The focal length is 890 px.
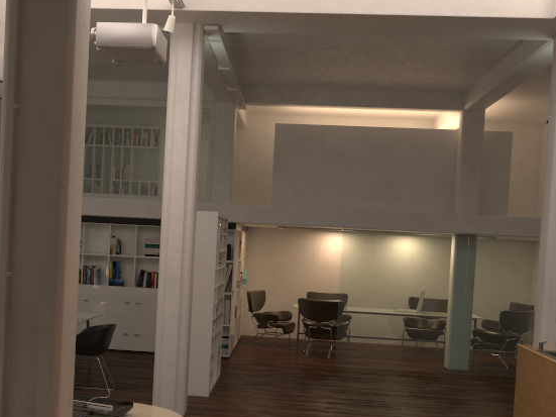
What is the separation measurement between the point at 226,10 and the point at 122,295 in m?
8.02

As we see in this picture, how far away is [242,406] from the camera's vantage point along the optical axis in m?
12.3

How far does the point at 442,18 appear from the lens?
1082 centimetres

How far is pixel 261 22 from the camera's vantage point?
11.3 m

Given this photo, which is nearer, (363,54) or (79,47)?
(79,47)

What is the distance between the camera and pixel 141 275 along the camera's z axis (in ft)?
56.6

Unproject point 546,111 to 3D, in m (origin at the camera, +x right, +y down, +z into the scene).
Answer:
(5.61, -2.01, 19.68)

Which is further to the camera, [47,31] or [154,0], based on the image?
[154,0]

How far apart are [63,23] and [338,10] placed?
607cm

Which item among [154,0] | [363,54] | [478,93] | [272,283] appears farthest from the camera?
[272,283]

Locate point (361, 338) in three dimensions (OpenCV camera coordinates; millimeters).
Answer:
(1583, 2474, 17077)

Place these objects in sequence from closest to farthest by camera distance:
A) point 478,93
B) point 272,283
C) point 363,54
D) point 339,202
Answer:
point 363,54, point 478,93, point 339,202, point 272,283

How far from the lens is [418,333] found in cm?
1706

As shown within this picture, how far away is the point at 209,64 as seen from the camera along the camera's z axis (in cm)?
1400

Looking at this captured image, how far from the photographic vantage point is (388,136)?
1827 centimetres

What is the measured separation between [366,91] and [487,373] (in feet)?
19.1

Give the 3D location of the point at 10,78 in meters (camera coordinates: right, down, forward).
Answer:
(-1.51, -0.74, 5.01)

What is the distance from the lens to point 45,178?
4992 mm

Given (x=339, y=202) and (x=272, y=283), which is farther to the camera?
(x=272, y=283)

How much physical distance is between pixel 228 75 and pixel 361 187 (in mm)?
4810

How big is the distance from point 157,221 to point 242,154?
4.61m

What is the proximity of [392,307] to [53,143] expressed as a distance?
1276 cm

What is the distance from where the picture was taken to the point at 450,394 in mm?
14586
